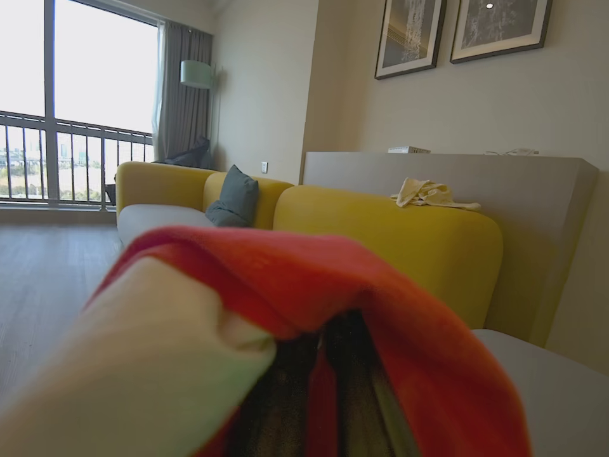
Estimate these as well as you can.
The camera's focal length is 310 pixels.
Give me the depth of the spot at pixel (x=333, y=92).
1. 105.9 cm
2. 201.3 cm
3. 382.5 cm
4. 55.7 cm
2
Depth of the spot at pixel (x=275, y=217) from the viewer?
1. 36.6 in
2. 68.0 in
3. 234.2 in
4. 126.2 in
2
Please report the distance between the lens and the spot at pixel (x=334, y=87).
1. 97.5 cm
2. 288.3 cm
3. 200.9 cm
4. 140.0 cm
3
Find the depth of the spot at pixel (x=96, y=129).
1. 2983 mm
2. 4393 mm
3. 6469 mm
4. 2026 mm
1
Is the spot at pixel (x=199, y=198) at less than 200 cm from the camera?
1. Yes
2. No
2
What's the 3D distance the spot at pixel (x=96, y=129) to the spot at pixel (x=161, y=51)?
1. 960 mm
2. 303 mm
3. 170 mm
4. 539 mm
1
